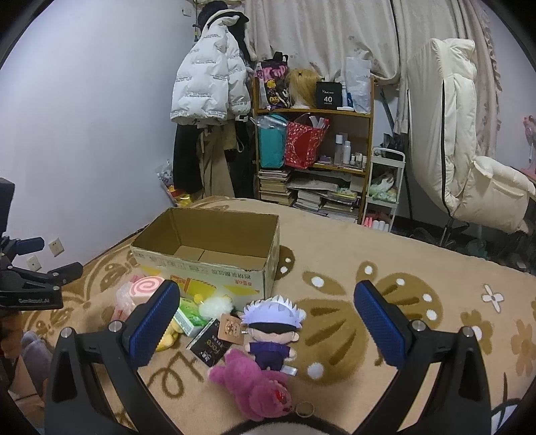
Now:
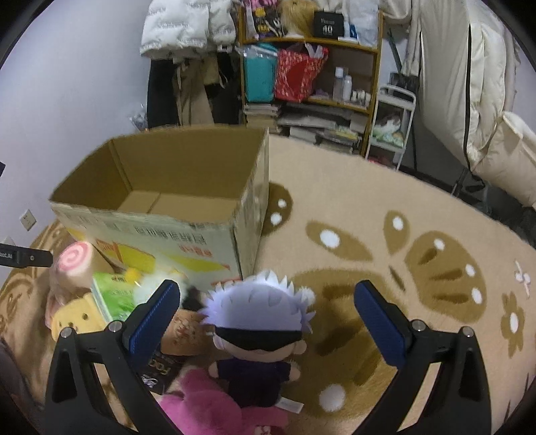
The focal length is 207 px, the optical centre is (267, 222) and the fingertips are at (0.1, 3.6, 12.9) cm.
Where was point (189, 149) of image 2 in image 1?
[228, 223]
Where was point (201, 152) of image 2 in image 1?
[236, 225]
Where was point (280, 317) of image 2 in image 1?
[284, 317]
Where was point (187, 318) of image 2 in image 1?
[232, 320]
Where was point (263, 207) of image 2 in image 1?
[276, 262]
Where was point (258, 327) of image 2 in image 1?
[273, 321]
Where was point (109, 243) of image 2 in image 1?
[183, 278]
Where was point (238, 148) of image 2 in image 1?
[261, 226]
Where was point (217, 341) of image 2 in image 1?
[250, 331]
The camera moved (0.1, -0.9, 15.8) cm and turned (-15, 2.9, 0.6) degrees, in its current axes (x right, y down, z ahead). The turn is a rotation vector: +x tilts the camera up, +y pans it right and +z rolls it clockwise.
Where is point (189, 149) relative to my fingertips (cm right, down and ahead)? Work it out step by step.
Match in image 1: (228, 223)
Lens distortion: too large to triangulate
Estimated depth ≈ 23.6 cm
Right of the camera ≈ -9.8 cm
Down from the camera ≈ -9.1 cm
Offset = (right, down, depth) - fingertips = (-9.8, -9.1, 23.6) - (0.1, 3.6, 12.9) = (-9.9, -12.7, 10.7) cm
Would the fingertips close on that exact spot? no
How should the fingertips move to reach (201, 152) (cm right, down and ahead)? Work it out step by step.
Match in image 1: (236, 225)
Lens distortion: too large to triangulate
Estimated depth ≈ 23.6 cm
Right of the camera ≈ -8.1 cm
Down from the camera ≈ -8.6 cm
Offset = (right, down, depth) - fingertips = (-8.1, -8.6, 23.6) - (0.1, 3.6, 12.9) = (-8.2, -12.2, 10.7) cm
Would the fingertips close on that exact spot? no
